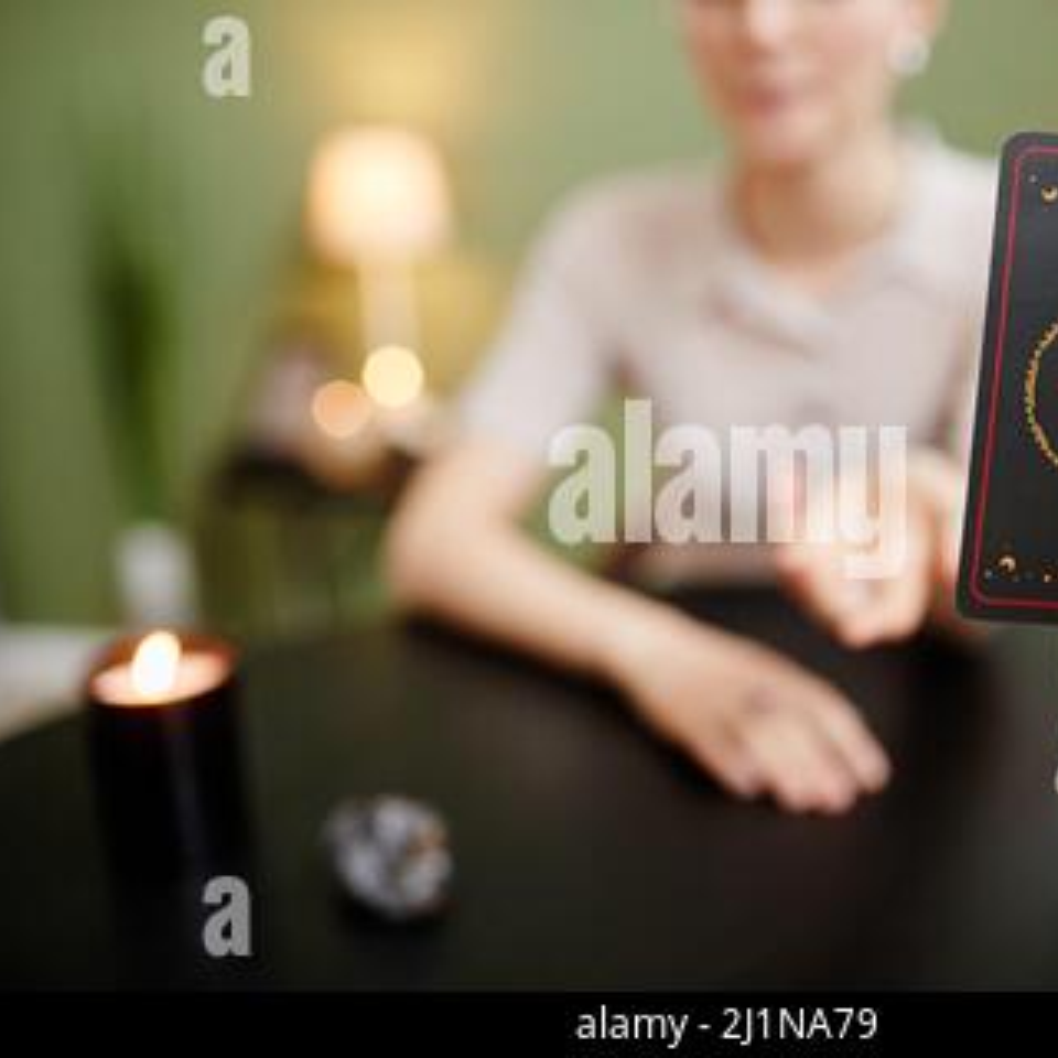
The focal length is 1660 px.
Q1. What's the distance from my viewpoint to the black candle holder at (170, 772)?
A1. Around 68.6 centimeters.

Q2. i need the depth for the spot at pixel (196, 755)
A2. 69.3 centimeters or so.

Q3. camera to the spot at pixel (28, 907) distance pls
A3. Approximately 66.3 centimeters.

